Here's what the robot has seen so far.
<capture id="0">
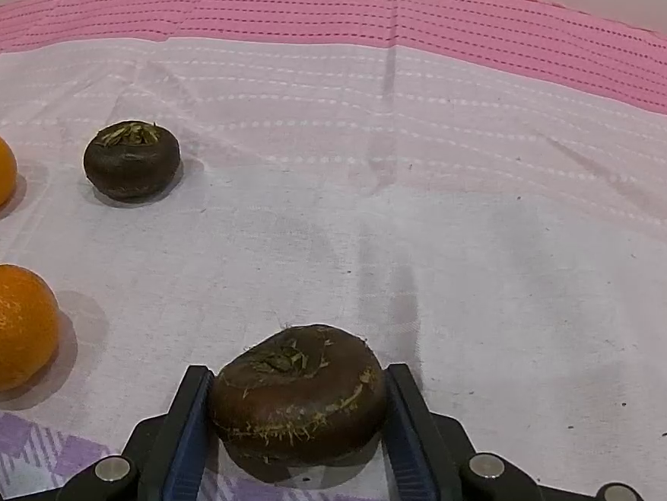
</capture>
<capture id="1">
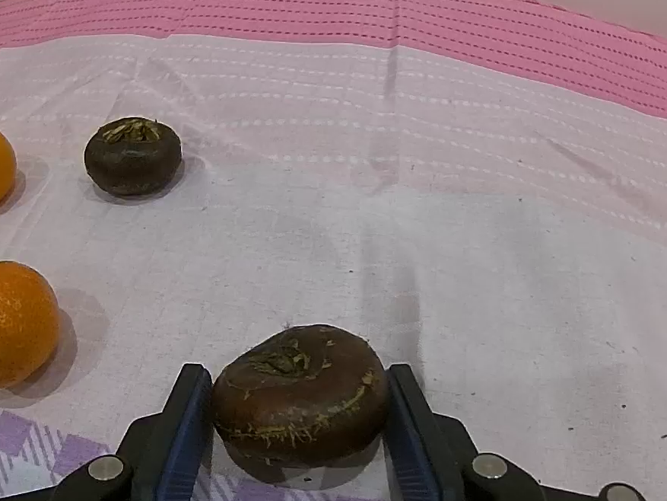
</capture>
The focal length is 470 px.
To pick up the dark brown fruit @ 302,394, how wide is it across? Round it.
About 4 centimetres
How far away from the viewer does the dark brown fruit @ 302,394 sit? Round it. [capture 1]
About 10 centimetres
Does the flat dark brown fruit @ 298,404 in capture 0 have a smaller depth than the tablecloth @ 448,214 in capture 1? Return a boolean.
True
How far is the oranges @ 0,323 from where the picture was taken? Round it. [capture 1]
About 11 centimetres
